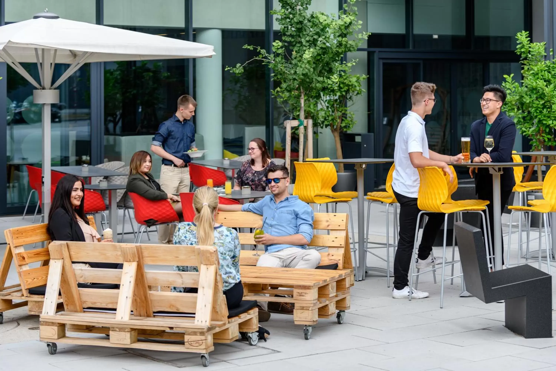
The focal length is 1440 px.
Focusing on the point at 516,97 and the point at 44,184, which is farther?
the point at 516,97

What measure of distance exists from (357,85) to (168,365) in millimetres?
17285

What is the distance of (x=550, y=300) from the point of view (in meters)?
10.3

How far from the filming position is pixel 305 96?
23.1 m

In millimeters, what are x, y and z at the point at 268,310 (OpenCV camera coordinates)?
(-77, 1011, 11641)

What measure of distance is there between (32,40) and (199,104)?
1354cm

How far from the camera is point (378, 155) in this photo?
96.6 feet

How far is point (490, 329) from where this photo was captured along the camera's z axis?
10892 millimetres

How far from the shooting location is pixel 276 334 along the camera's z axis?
10667 mm

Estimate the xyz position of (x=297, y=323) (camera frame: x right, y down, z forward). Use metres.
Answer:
(0.14, 0.97, 10.21)

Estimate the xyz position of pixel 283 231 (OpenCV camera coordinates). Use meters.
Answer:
(0.05, 0.38, 11.95)

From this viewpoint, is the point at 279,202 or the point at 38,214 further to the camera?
the point at 38,214

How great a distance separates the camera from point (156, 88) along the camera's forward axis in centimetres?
2501

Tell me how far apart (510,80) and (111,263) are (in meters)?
13.2

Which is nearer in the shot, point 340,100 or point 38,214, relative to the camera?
point 38,214

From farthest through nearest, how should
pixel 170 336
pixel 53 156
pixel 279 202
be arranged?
pixel 53 156, pixel 279 202, pixel 170 336

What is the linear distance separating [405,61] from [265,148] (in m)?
14.9

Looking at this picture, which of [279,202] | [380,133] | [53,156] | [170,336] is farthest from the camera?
[380,133]

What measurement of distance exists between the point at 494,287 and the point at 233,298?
191 centimetres

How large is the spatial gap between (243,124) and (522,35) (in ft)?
18.8

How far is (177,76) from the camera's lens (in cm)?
2554

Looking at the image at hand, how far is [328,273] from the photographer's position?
36.2ft

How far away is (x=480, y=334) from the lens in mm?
10640
